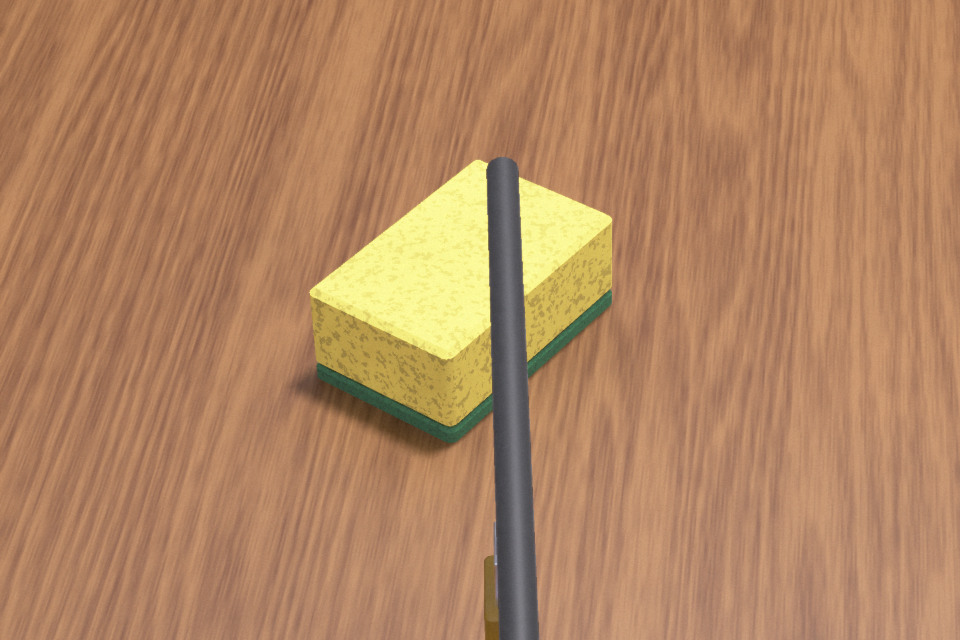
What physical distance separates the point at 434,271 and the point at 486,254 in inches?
0.71

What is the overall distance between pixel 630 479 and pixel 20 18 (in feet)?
1.134

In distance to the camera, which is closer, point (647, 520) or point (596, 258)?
point (647, 520)

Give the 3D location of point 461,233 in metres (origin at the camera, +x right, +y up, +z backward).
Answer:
(-0.006, 0.027, -0.821)

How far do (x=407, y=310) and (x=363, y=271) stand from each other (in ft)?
0.079

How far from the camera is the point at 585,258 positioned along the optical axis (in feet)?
2.694

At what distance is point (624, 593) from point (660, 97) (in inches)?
9.85

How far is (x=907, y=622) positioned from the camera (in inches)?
28.94

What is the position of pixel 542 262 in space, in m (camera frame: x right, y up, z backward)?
(0.019, 0.018, -0.808)

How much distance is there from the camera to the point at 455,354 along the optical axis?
778mm

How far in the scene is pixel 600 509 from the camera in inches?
30.50

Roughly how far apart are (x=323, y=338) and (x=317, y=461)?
0.040 metres

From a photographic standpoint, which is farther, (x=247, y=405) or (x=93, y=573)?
(x=247, y=405)

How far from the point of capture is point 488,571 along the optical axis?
517mm

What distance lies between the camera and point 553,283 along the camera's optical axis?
81.0 centimetres

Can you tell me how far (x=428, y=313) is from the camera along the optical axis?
790 millimetres

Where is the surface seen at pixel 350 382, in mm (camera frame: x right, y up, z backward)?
(-41, -20, -815)

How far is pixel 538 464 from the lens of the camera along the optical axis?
2.594 feet

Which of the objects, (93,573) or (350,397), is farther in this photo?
(350,397)

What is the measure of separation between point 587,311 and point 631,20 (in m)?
0.181

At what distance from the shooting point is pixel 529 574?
48.0 cm
